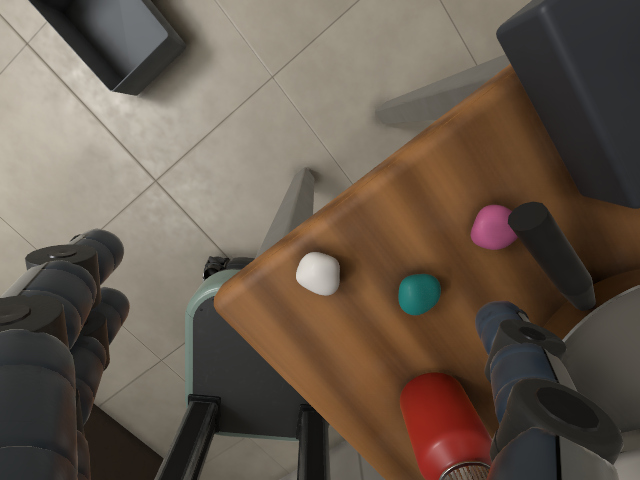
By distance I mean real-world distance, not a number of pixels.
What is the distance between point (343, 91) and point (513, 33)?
0.874m

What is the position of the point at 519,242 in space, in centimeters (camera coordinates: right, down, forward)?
(15.9, 0.2, 26.6)

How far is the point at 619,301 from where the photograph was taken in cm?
27.8

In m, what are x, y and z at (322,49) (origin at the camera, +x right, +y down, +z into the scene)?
(0.007, -0.557, 0.974)

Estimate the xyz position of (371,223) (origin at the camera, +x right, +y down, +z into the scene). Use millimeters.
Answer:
(40, -13, 259)

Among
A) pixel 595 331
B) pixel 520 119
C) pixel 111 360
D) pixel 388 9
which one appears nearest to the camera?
pixel 520 119

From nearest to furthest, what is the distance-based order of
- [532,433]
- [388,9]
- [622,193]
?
[532,433] → [622,193] → [388,9]

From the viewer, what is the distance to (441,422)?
0.252 m

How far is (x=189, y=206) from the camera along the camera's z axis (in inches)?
43.96

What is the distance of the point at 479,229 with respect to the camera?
242 mm

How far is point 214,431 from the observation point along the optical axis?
105.6cm

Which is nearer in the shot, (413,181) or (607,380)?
(413,181)

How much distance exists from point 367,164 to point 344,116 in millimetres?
165

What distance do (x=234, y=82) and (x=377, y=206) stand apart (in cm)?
91.8

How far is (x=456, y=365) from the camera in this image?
0.992 ft

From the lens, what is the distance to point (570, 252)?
0.681 ft

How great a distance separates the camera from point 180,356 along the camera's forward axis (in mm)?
1304

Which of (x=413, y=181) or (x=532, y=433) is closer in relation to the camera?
(x=532, y=433)

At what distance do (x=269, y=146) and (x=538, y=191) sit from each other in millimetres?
907

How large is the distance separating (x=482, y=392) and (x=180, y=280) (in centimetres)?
110.5

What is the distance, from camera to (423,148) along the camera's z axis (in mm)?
244

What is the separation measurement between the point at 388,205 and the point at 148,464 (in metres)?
1.689

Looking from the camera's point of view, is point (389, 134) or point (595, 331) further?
point (389, 134)
